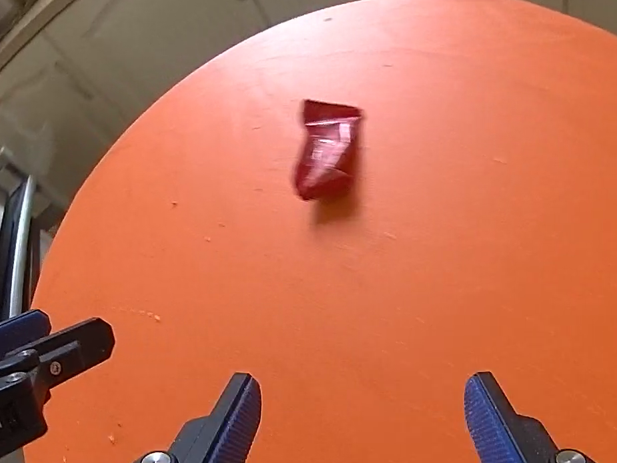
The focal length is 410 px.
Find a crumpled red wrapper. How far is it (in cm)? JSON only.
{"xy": [327, 153], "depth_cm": 22.2}
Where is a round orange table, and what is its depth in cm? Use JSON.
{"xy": [569, 233], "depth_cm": 18.0}
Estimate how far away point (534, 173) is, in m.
0.197
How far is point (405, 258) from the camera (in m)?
0.198
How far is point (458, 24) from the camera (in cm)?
25.8
